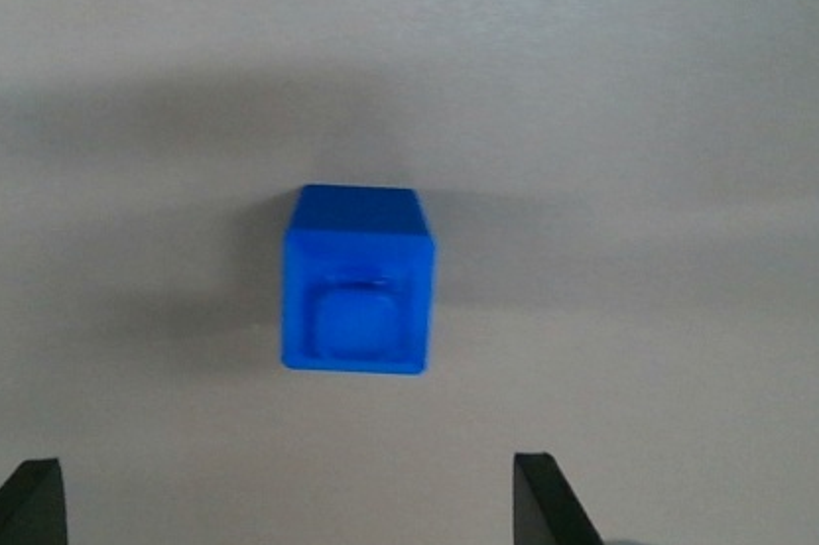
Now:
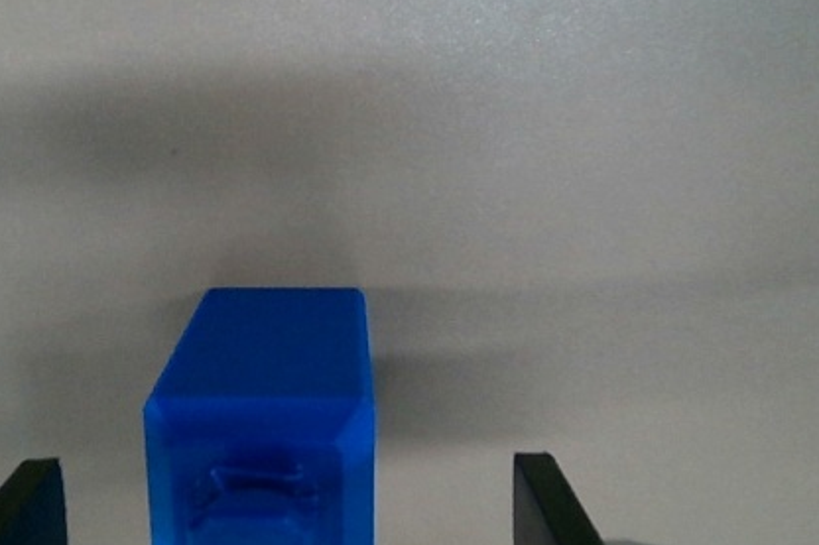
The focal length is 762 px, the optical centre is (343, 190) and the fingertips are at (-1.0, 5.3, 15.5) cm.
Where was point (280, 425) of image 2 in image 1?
[373, 250]
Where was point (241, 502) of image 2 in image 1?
[348, 292]
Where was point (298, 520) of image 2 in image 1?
[390, 298]
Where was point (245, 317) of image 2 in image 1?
[339, 195]
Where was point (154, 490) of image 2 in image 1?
[289, 289]
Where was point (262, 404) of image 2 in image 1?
[361, 237]
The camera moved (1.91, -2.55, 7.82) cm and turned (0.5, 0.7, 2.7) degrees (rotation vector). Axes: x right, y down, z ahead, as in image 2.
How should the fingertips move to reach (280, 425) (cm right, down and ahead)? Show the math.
In image 1: (373, 250)
Lens distortion: small
Corrected for the turn = (373, 250) rotated by (-0.5, -0.7, -2.7) degrees = (367, 255)
Disparity in y = 255 − 425 = -170 px
Pixels from centre = 255 − 190 = 65 px
Depth = (focal length × move down − pixels from centre × move ahead) / disparity = (762 × (-2.55) − 65 × 7.82) / (-170) = (-1943.1 − 508.3) / (-170) = -2451.4 / (-170) = 14.4 cm
Right of the camera = (x − centre x) × depth / focal length = (280 − 343) × 14.4 / 762 = -1.2 cm
Down from the camera = (y − centre y) × depth / focal length = (425 − 190) × 14.4 / 762 = 4.4 cm
Offset = (right, down, depth) − fingertips = (-1.2, 4.4, 14.4) − (-1.0, 5.3, 15.5) = (-0.2, -0.9, -1.1) cm
Between the fingers? yes
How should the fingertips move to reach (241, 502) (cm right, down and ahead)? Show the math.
In image 1: (348, 292)
Lens distortion: small
Corrected for the turn = (348, 292) rotated by (-0.5, -0.7, -2.7) degrees = (344, 299)
Disparity in y = 299 − 502 = -203 px
Pixels from centre = 299 − 190 = 109 px
Depth = (focal length × move down − pixels from centre × move ahead) / disparity = (762 × (-2.55) − 109 × 7.82) / (-203) = (-1943.1 − 852.38) / (-203) = -2795.48 / (-203) = 13.8 cm
Right of the camera = (x − centre x) × depth / focal length = (241 − 343) × 13.8 / 762 = -1.8 cm
Down from the camera = (y − centre y) × depth / focal length = (502 − 190) × 13.8 / 762 = 5.7 cm
Offset = (right, down, depth) − fingertips = (-1.8, 5.7, 13.8) − (-1.0, 5.3, 15.5) = (-0.8, 0.4, -1.7) cm
Between the fingers? yes
